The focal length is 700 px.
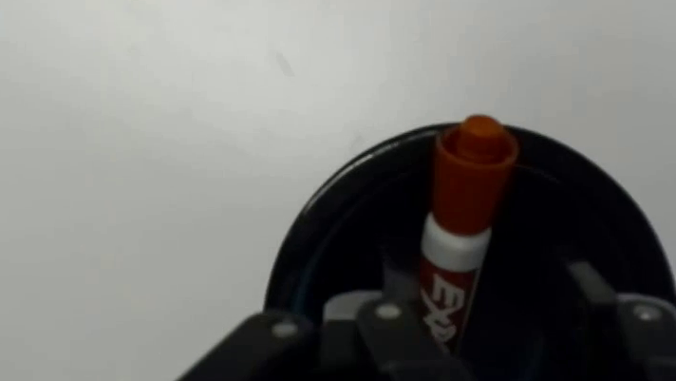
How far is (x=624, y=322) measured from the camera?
0.401 ft

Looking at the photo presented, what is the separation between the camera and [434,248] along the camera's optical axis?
0.173 m

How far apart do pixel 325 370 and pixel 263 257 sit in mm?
146

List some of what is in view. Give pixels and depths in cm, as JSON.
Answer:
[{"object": "marker", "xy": [470, 187], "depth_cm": 15.7}]

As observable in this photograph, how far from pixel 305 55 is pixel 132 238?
9.6 centimetres

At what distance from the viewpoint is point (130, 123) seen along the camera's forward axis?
270 millimetres

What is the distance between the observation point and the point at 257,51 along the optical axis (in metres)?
0.274

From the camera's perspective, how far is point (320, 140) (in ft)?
0.878

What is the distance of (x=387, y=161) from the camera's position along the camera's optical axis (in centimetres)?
16.9

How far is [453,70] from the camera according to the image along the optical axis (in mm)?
271

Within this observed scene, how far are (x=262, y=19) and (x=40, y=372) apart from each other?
0.516ft

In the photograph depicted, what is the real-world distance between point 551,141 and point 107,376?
0.179 metres

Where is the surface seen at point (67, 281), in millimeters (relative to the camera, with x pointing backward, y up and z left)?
(-261, -34, 101)

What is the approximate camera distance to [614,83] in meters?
0.269

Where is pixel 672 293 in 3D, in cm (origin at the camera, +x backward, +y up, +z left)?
(-16.9, -2.5, -8.2)
